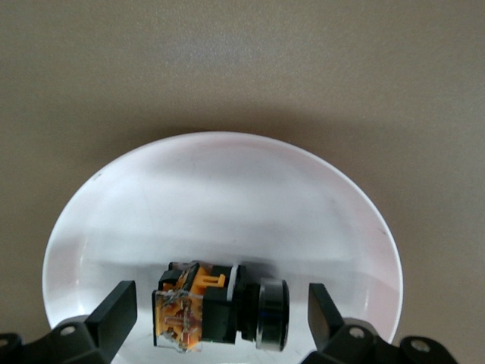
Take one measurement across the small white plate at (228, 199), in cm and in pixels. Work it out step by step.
Real span ≈ 17.0 cm
Opposite edges: (47, 248), (395, 246)
Span in pixels = √((395 − 47)² + (248 − 246)²) = 348 px
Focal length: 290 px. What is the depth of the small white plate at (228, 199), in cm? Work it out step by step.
Distance from the camera = focal length × real span ÷ span in pixels = 290 × 17.0 ÷ 348 = 14.2 cm
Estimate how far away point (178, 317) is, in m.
0.141
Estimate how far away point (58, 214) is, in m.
0.158
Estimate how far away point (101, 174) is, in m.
0.133
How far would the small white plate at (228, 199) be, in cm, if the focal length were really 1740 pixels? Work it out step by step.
Distance from the camera = focal length × real span ÷ span in pixels = 1740 × 17.0 ÷ 348 = 85.0 cm
